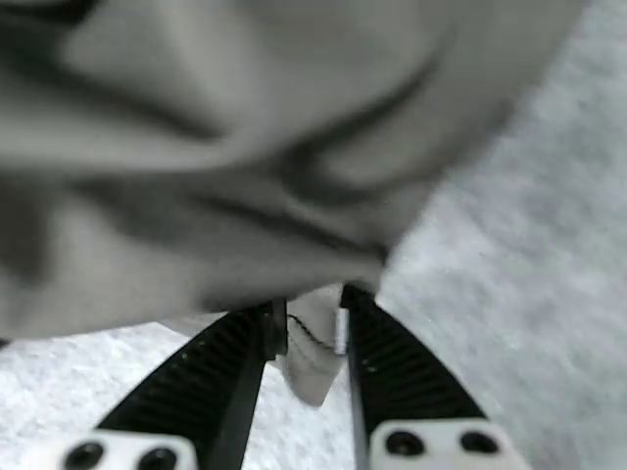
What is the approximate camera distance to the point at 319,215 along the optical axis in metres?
0.14

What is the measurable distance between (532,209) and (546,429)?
9.4 centimetres

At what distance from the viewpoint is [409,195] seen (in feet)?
0.44

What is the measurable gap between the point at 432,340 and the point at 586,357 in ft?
0.18

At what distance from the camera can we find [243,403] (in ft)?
0.32

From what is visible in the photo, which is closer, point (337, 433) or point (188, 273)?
point (188, 273)

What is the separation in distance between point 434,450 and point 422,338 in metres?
0.08

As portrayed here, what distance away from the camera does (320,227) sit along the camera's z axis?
13.5 centimetres

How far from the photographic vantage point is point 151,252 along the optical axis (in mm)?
135

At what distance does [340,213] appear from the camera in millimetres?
135

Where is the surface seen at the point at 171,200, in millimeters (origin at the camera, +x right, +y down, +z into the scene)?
(-39, -9, 133)

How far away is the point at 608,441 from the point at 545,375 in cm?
4.7

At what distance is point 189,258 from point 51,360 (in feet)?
0.24

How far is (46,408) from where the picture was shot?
0.555 feet

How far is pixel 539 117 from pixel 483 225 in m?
0.03

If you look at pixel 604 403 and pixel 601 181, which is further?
pixel 604 403

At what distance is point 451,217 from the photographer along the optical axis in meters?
0.14

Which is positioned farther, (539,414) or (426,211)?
(539,414)

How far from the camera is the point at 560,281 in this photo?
0.14m

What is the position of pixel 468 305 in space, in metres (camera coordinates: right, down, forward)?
(0.055, 0.025, 0.149)

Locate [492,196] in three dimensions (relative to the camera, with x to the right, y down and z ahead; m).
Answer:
(0.056, -0.010, 0.132)
